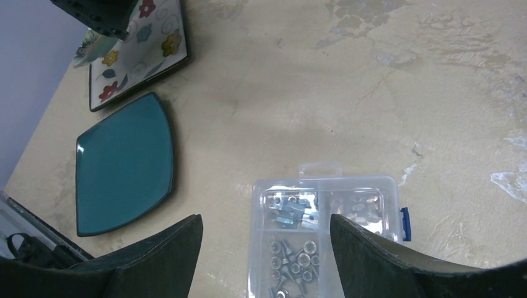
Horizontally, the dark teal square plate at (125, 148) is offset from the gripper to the left.
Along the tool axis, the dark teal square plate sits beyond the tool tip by 22 cm.
